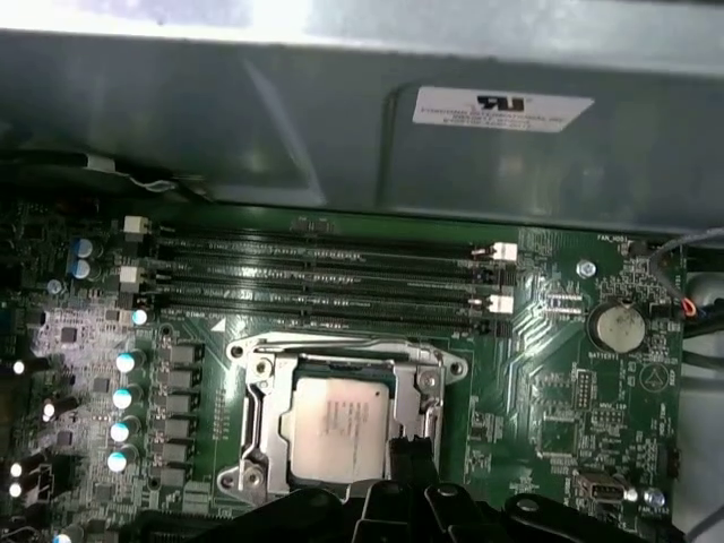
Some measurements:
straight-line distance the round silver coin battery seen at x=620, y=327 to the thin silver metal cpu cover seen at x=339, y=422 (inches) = 5
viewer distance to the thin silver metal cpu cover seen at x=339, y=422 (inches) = 7
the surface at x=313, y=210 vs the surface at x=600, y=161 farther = surface at x=313, y=210
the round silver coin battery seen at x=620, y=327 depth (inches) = 7
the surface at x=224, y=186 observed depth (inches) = 7
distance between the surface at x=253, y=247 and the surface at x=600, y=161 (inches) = 5
